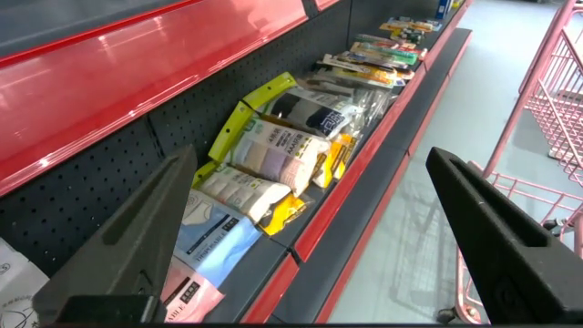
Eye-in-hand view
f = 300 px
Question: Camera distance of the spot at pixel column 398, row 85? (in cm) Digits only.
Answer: 92.8

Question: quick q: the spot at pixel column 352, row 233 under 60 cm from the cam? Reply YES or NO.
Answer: NO

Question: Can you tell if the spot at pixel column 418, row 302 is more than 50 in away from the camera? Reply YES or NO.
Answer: NO

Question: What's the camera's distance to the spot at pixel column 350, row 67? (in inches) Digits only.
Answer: 36.8

